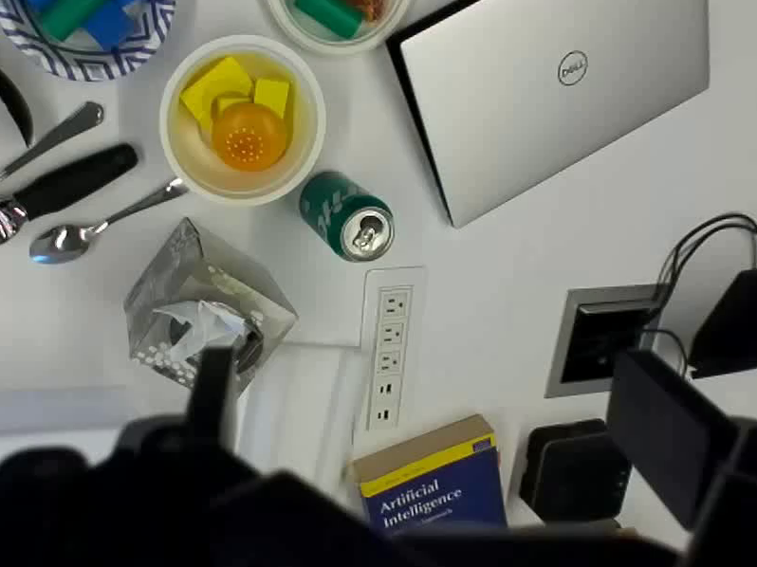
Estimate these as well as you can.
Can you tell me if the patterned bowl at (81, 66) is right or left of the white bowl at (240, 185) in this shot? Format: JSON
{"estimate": "left"}
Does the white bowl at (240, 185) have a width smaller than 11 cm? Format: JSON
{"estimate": false}
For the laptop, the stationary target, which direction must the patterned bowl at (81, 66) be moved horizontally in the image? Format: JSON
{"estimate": "right"}
